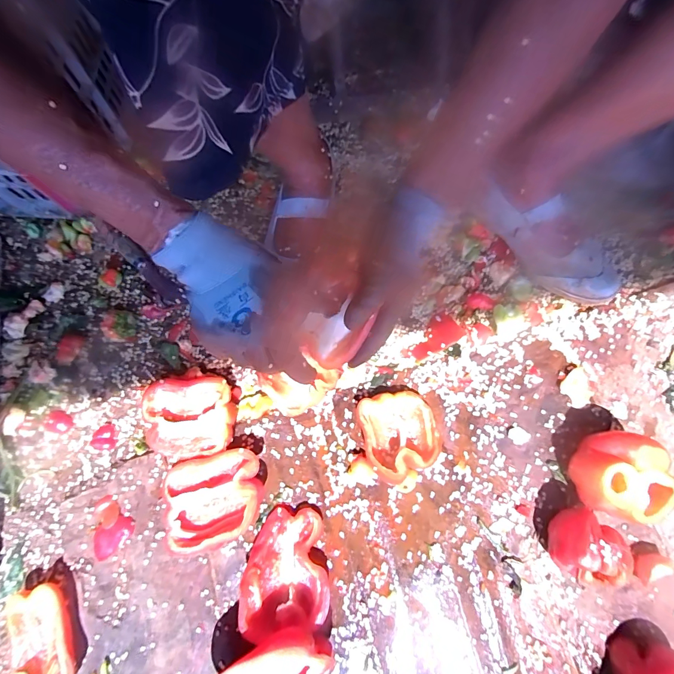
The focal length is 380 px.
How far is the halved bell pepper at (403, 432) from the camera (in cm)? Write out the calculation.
Opposite edges: (375, 394), (399, 484)
True size ≈ 10.6 cm
Apparent size = √((399 - 375)² + (484 - 394)²) = 93 px
Depth = focal length × true size / apparent size = 380 × 10.6 / 93 = 43.3 cm
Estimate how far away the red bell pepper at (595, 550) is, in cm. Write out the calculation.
Opposite edges: (551, 519), (628, 581)
True size ≈ 10.1 cm
Apparent size = √((628 - 551)² + (581 - 519)²) = 99 px
Depth = focal length × true size / apparent size = 380 × 10.1 / 99 = 38.8 cm
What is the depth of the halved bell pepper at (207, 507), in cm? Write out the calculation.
Opposite edges: (214, 453), (214, 547)
True size ≈ 10.3 cm
Apparent size = 547 - 453 = 94 px
Depth = focal length × true size / apparent size = 380 × 10.3 / 94 = 41.6 cm
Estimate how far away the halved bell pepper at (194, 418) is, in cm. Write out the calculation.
Opposite edges: (141, 413), (237, 413)
True size ≈ 11.5 cm
Apparent size = 237 - 141 = 96 px
Depth = focal length × true size / apparent size = 380 × 11.5 / 96 = 45.5 cm
